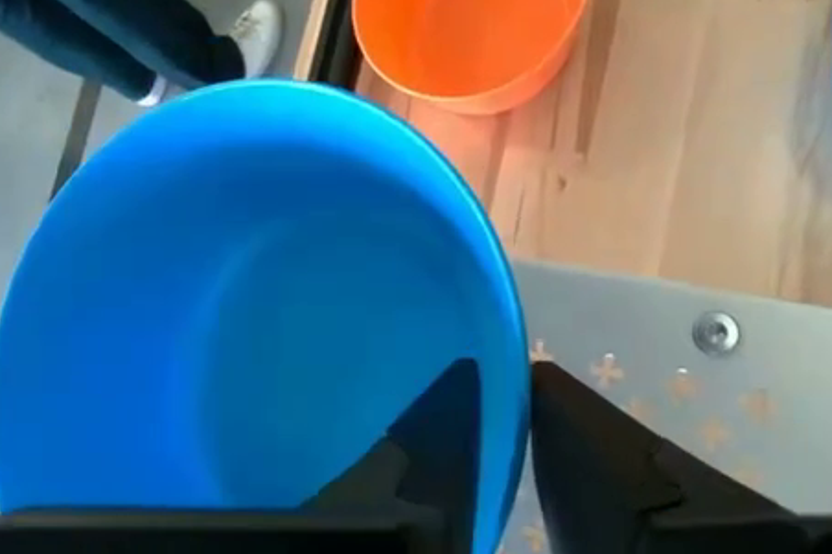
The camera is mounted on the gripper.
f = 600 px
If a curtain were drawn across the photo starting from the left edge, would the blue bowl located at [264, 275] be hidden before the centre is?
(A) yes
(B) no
(A)
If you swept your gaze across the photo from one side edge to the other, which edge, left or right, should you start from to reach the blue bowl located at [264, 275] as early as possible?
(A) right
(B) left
(B)
